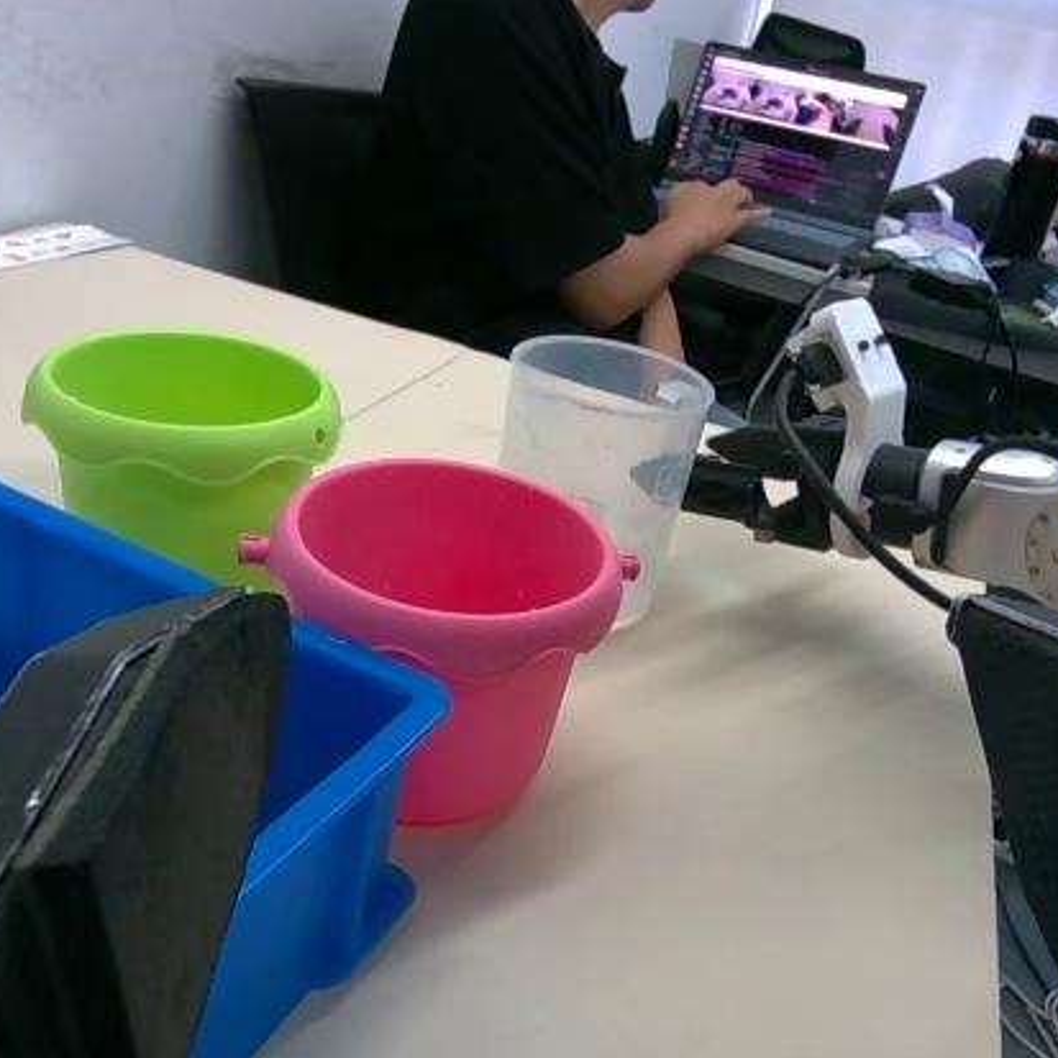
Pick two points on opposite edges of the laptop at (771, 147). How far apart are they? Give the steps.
True span ~ 32.5 cm
Endpoints: (684, 122), (893, 183)
Apparent span = sqrt((893 - 684)**2 + (183 - 122)**2) = 218 px
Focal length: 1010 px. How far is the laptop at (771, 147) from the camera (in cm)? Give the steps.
Depth = focal length * true span / apparent span = 1010 * 32.5 / 218 = 150.6 cm
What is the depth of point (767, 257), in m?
1.239
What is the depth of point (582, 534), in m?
0.362
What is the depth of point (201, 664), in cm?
7.5
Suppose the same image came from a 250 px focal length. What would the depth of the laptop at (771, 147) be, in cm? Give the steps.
Depth = focal length * true span / apparent span = 250 * 32.5 / 218 = 37.3 cm
